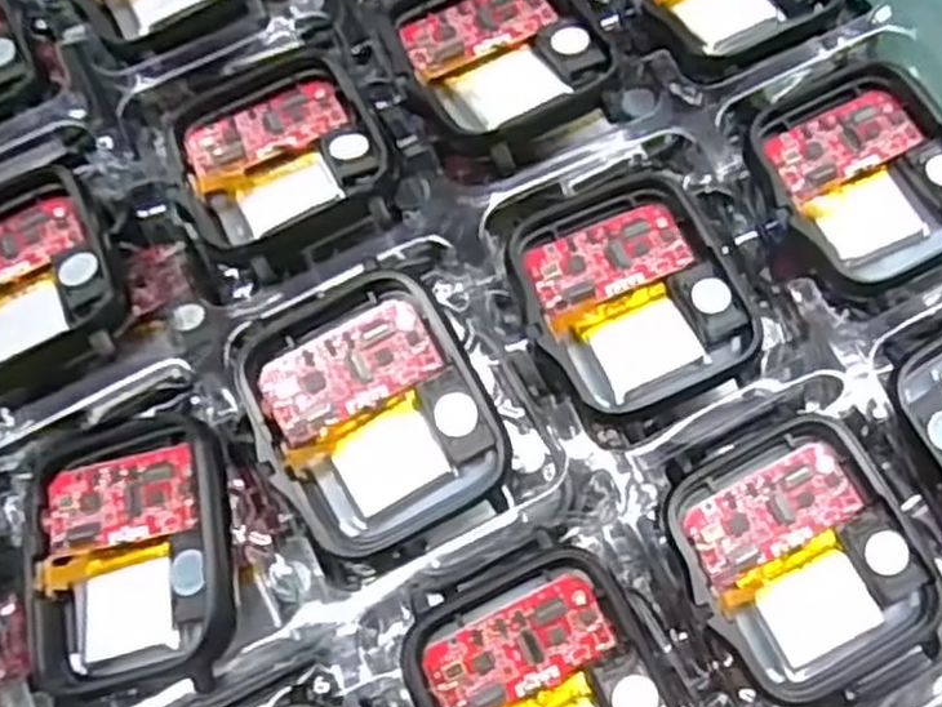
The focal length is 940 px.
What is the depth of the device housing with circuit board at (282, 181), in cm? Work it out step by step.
Opposite edges: (186, 217), (376, 118)
True size ≈ 4.1 cm
Apparent size = √((376 - 186)² + (217 - 118)²) = 214 px
Depth = focal length × true size / apparent size = 940 × 4.1 / 214 = 18.0 cm
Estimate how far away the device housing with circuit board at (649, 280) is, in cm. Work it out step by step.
Opposite edges: (601, 189), (684, 397)
True size ≈ 4.1 cm
Apparent size = √((684 - 601)² + (397 - 189)²) = 224 px
Depth = focal length × true size / apparent size = 940 × 4.1 / 224 = 17.2 cm
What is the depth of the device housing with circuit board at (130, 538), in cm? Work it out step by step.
Opposite edges: (133, 420), (132, 687)
True size ≈ 4.5 cm
Apparent size = √((133 - 132)² + (687 - 420)²) = 267 px
Depth = focal length × true size / apparent size = 940 × 4.5 / 267 = 15.8 cm
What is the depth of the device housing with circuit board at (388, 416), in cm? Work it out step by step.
Opposite edges: (297, 308), (419, 535)
True size ≈ 4.4 cm
Apparent size = √((419 - 297)² + (535 - 308)²) = 258 px
Depth = focal length × true size / apparent size = 940 × 4.4 / 258 = 16.0 cm
